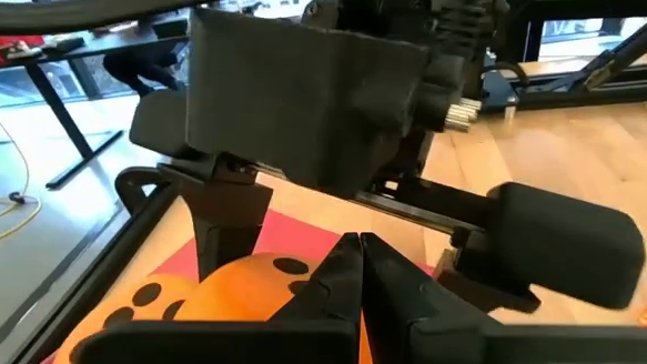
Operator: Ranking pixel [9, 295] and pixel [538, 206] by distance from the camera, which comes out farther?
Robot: pixel [9, 295]
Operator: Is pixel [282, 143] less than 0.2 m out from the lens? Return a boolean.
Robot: true
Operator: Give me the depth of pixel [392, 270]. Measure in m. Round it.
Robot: 0.08 m
